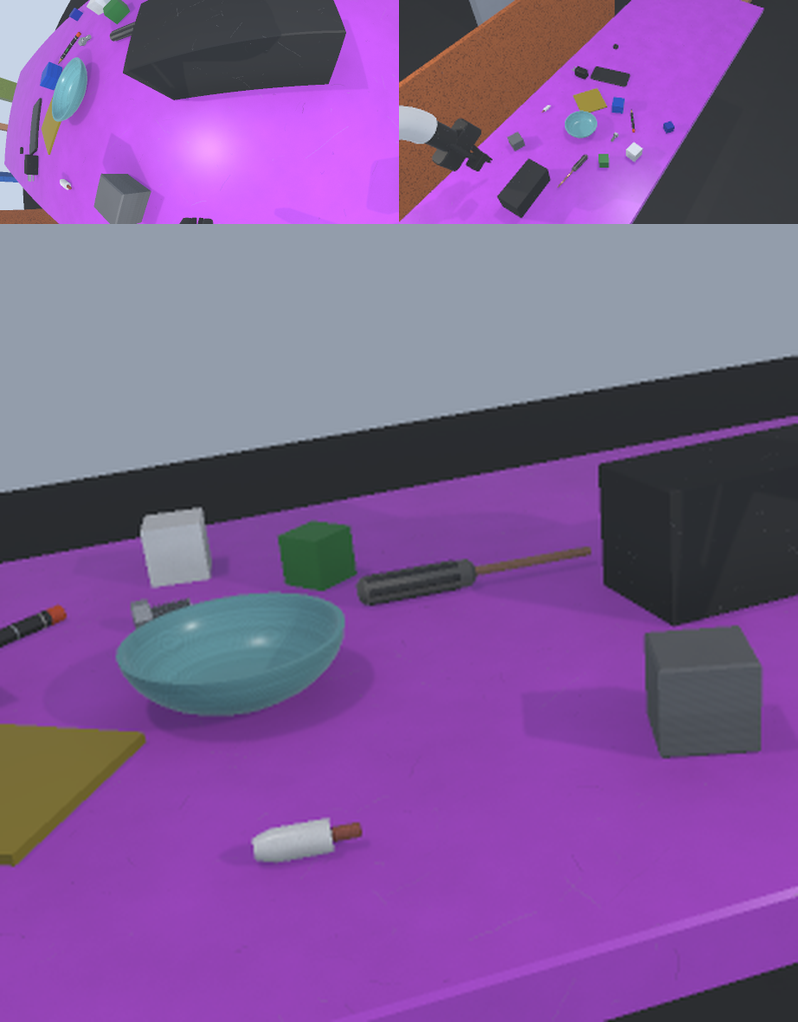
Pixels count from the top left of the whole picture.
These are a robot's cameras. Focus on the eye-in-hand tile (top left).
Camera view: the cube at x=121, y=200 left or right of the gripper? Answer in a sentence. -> Aligning the TCP with the cube at x=121, y=200 requires a shift to the left.
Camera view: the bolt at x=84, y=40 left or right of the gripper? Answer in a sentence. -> Aligning the TCP with the bolt at x=84, y=40 requires a shift to the left.
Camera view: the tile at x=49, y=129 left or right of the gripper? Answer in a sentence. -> Aligning the TCP with the tile at x=49, y=129 requires a shift to the left.
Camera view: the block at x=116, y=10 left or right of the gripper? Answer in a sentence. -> Aligning the TCP with the block at x=116, y=10 requires a shift to the left.
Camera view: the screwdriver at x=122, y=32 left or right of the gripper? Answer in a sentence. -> Aligning the TCP with the screwdriver at x=122, y=32 requires a shift to the left.
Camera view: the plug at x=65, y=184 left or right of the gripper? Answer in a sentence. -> Aligning the TCP with the plug at x=65, y=184 requires a shift to the left.
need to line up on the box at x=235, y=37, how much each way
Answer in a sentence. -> The planar move that aligns the end effector with the box at x=235, y=37 is 1.8 cm to the right and 9.0 cm up.
